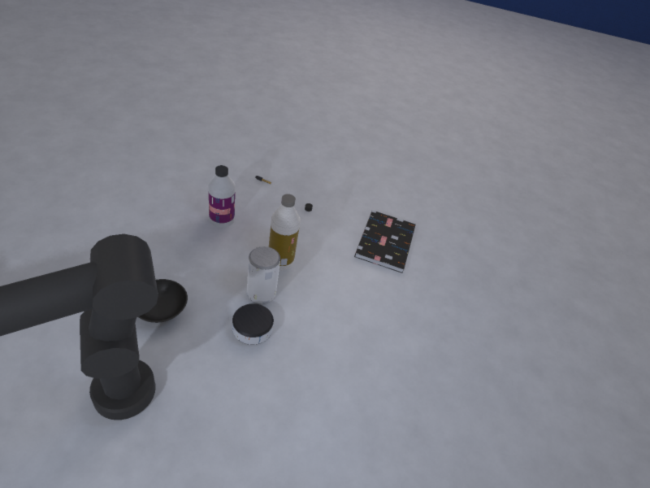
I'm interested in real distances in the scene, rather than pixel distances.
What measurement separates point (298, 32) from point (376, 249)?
1459mm

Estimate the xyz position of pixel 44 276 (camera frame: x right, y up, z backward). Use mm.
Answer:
(-362, -41, -590)

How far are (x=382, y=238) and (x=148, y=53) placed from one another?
126.2 cm

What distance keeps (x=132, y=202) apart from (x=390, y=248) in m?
0.678

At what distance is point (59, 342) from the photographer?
881 mm

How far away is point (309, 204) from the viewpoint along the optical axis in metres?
1.270

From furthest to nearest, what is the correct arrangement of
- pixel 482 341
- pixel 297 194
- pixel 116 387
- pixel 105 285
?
pixel 297 194
pixel 482 341
pixel 116 387
pixel 105 285

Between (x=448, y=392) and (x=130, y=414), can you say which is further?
(x=448, y=392)

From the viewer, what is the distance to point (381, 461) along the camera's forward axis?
0.815 meters

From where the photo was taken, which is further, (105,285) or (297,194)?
(297,194)

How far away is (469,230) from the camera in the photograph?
4.333 ft

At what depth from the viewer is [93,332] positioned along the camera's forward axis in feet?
2.186

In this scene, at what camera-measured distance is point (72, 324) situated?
91.1 cm

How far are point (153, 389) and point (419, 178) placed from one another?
1.010m

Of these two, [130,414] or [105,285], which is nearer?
[105,285]

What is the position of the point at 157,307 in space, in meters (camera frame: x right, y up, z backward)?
(-0.354, -0.135, -0.966)

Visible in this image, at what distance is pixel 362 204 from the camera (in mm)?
1329

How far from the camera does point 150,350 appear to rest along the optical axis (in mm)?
899

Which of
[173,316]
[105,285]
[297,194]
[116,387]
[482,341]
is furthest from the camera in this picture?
[297,194]

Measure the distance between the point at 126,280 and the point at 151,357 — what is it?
0.364 m

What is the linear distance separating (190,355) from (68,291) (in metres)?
0.365

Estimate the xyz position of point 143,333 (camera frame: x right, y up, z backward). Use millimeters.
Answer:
(-366, -179, -923)

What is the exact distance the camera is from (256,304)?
97.3 centimetres
